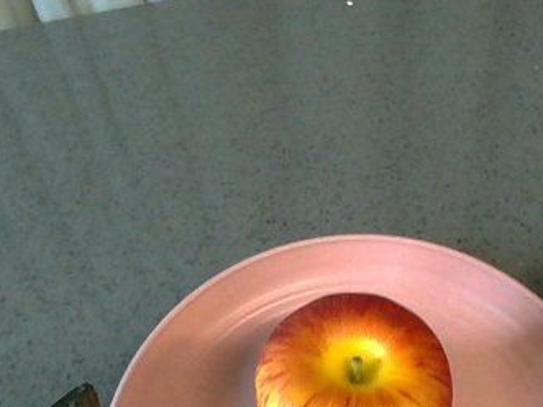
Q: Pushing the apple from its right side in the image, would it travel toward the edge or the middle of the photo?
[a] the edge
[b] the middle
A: b
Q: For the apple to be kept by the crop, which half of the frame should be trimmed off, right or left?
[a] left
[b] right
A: a
